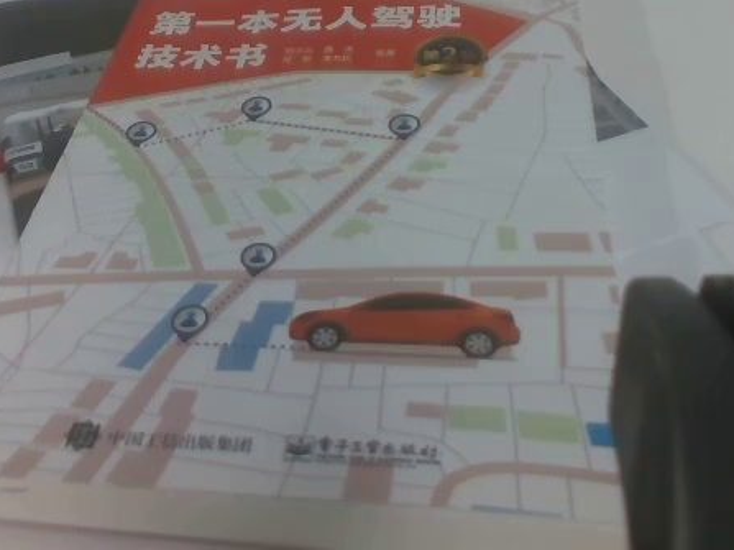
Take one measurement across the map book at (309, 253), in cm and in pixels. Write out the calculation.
Actual size ~ 17.8 cm
Endpoints: (17, 253), (611, 253)
Apparent size = 611 - 17 = 594 px
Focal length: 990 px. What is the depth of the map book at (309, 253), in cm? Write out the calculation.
Depth = focal length * actual size / apparent size = 990 * 17.8 / 594 = 29.7 cm
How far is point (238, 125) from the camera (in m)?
0.345
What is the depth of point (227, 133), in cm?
34.3
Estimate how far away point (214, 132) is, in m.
0.345
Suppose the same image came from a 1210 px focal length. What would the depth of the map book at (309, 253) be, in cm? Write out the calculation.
Depth = focal length * actual size / apparent size = 1210 * 17.8 / 594 = 36.3 cm
